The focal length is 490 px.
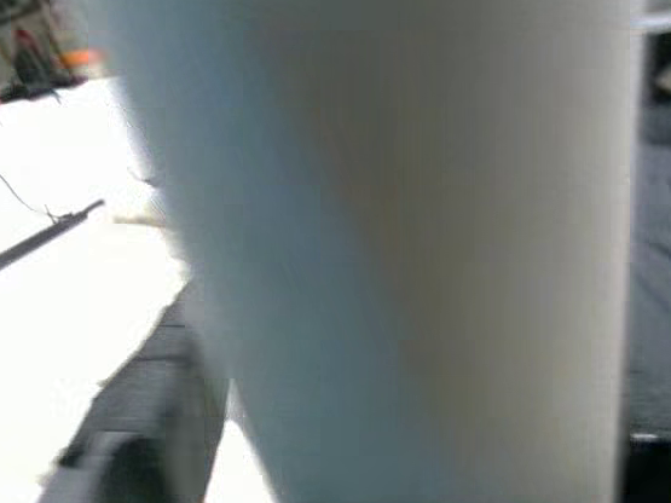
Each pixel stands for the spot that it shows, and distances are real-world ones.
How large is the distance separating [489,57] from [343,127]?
0.014m

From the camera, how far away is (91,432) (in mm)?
61

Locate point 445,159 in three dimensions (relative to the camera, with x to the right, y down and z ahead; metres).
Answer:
(0.010, -0.009, 0.046)

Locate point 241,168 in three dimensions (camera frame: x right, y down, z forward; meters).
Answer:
(-0.009, -0.008, 0.048)

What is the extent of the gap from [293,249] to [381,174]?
1.2cm

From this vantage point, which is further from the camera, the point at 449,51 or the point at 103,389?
the point at 103,389

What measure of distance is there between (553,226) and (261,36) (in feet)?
0.110

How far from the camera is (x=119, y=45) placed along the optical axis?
4.8 centimetres

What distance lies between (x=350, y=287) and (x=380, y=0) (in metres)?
0.027

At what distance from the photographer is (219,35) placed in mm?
43

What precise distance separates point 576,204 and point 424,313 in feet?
0.062

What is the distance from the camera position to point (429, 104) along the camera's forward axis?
0.044m

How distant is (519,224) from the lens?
49 millimetres

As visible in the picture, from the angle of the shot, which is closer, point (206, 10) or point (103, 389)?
point (206, 10)

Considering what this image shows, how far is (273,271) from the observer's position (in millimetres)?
52

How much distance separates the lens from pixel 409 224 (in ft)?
0.156

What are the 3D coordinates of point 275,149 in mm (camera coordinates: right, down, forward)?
(-6, -10, 46)

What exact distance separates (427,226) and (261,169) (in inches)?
0.66

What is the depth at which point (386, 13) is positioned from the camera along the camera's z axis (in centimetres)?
4.1

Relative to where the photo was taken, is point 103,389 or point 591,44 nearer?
point 591,44

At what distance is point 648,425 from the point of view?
0.203ft
